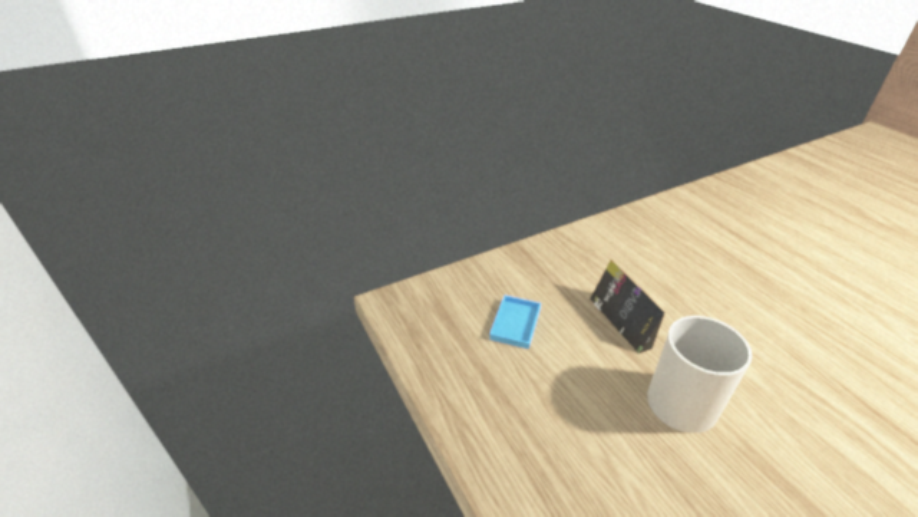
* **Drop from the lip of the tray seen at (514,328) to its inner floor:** 8 mm
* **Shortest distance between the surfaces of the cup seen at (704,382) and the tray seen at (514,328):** 125 mm
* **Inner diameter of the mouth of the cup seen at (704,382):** 63 mm
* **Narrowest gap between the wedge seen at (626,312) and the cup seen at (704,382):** 34 mm
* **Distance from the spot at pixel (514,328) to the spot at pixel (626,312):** 124 mm
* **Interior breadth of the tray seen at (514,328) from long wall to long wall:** 41 mm
